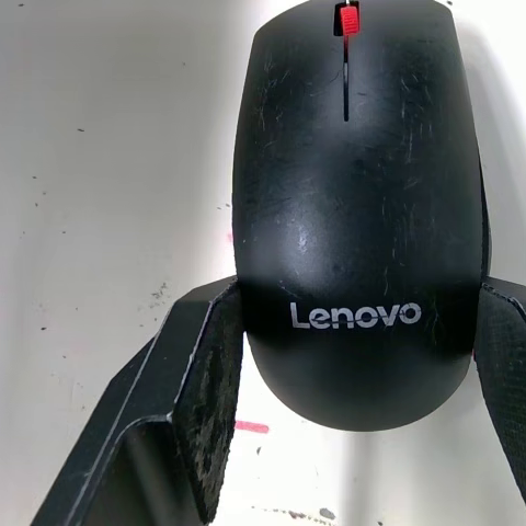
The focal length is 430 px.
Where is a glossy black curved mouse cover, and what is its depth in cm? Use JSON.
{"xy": [359, 225], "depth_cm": 8.5}
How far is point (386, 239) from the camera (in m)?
0.084
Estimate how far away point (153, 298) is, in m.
0.129
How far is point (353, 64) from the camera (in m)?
0.093
